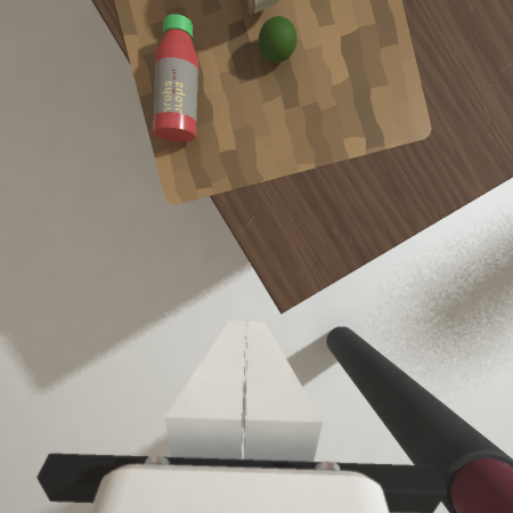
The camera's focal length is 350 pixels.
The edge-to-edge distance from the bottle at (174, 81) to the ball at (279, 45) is 6.4 cm.
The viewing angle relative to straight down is 1°.
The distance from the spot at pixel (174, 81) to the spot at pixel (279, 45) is 11.0 cm.
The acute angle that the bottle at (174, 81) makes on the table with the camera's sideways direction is 88°.
